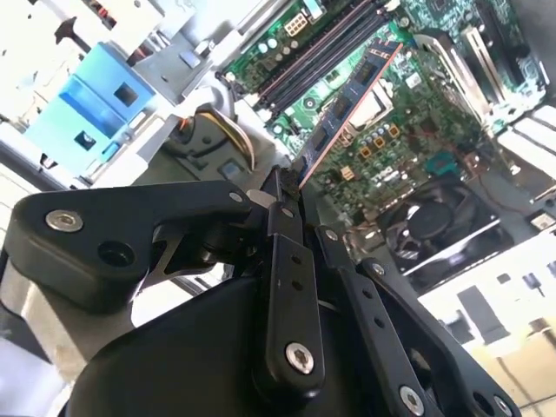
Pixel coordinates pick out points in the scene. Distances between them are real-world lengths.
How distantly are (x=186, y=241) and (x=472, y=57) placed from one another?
1.151 ft

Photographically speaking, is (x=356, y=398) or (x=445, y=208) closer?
(x=356, y=398)

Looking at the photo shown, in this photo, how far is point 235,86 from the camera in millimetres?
348

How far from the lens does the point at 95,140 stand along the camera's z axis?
0.216m

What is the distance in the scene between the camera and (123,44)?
0.195m

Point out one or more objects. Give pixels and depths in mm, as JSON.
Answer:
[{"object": "green motherboard", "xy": [417, 122], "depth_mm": 372}, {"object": "ram", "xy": [352, 99], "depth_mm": 141}]

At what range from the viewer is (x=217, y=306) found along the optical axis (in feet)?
0.243

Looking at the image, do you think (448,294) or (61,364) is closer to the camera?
(61,364)

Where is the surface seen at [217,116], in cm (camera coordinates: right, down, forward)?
(-6.3, -9.7, 36.5)

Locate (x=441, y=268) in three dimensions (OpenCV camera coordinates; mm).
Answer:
(143, 53, 296)

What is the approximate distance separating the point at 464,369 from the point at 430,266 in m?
0.232

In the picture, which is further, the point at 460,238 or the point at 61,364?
the point at 460,238

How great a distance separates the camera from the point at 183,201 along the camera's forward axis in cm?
9.4

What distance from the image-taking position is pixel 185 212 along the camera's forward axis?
0.091 meters

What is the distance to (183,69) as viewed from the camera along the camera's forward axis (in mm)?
271

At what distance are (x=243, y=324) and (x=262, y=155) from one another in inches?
12.95

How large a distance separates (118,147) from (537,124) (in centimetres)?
39.9

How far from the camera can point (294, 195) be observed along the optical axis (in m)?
0.140
